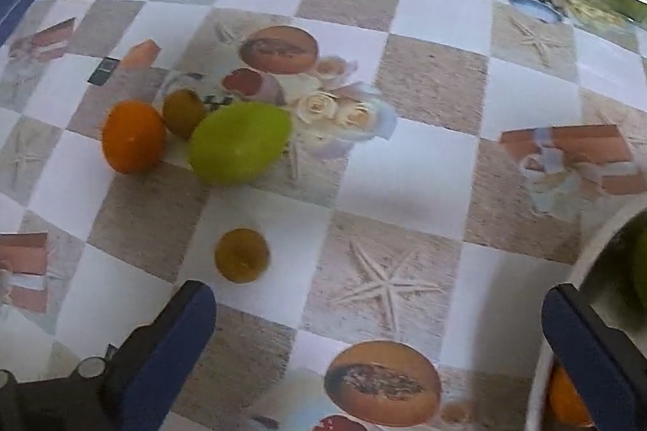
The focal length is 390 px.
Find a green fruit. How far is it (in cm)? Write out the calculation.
Location: (238, 141)
Edges: (239, 102), (239, 182)
Size in pixels = 182 - 102 = 80 px
Actual size: about 3.9 cm
Depth = focal length * actual size / size in pixels = 390 * 3.9 / 80 = 19.0 cm
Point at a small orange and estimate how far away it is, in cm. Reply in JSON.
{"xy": [135, 129], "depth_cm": 17.7}
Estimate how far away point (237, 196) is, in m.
0.196
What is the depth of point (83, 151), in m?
0.203
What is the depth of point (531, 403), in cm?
12.8
